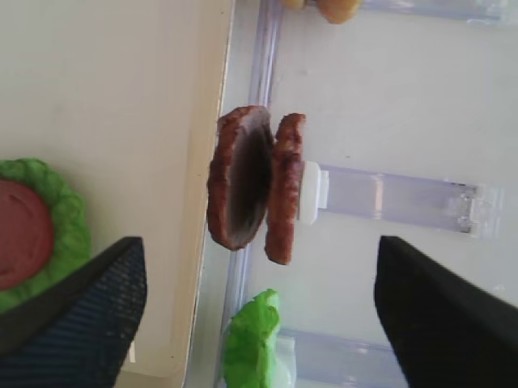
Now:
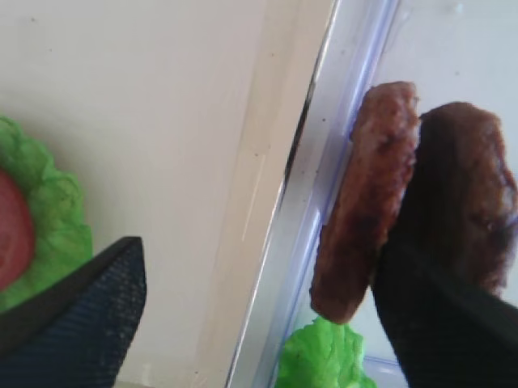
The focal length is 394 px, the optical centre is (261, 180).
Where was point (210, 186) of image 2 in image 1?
[170, 199]
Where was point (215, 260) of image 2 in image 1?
[178, 256]
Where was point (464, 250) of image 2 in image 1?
[272, 176]
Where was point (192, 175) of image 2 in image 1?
[158, 193]
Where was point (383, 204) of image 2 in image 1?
[224, 154]
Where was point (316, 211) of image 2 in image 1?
hidden
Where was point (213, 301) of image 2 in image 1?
[178, 290]
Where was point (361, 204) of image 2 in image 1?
[216, 158]
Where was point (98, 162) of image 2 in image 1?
[97, 190]
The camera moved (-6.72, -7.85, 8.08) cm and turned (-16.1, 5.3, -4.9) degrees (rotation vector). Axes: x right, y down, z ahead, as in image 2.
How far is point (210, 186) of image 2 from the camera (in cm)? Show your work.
In image 1: (170, 199)
Lens distortion: small
Without the rotation = (170, 199) rotated by (16.1, -5.3, 4.9) degrees = (131, 76)
Parallax in y = 76 - 186 = -110 px
Pixels from centre = 76 - 180 = -104 px
Depth = (focal length × move down - pixels from centre × move ahead) / parallax = (394 × (-7.85) - (-104) × 8.08) / (-110) = (-3092.9 - (-840.32)) / (-110) = -2252.58 / (-110) = 20.5 cm
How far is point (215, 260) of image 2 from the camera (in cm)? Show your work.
In image 1: (178, 256)
Lens distortion: small
Without the rotation = (178, 256) rotated by (16.1, -5.3, 4.9) degrees = (139, 136)
Parallax in y = 136 - 260 = -124 px
Pixels from centre = 136 - 180 = -44 px
Depth = (focal length × move down - pixels from centre × move ahead) / parallax = (394 × (-7.85) - (-44) × 8.08) / (-124) = (-3092.9 - (-355.52)) / (-124) = -2737.38 / (-124) = 22.1 cm
